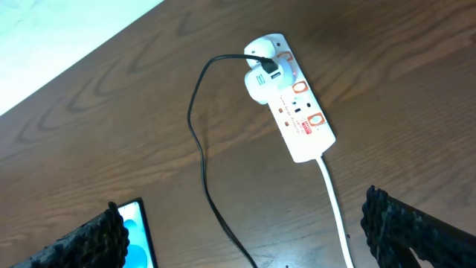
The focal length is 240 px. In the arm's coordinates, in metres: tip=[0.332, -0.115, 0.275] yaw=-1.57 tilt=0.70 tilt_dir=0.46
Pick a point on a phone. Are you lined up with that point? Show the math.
Phone: at (139, 257)
Where the gripper would land if lowered straight down: (303, 190)
Offset right in the image ≈ -0.295 m
Offset up in the image ≈ -0.127 m
Image right, in the arm's axes = (cos(yaw), sin(yaw)) = (cos(-1.57), sin(-1.57)) = (0.001, -1.000)
Image up, in the arm's axes = (-sin(yaw), cos(yaw)) = (1.000, 0.001)
Move = offset right · image right + offset up · image up = -0.295 · (0.001, -1.000) + (-0.127) · (1.000, 0.001) = (-0.127, 0.295) m
New position = tip + move = (0.332, -0.115) + (-0.127, 0.295) = (0.205, 0.180) m
Distance to move = √((-0.127)² + 0.295²) = 0.321 m
Lined up (within 0.02 m)? 0.321 ≥ 0.02, so no
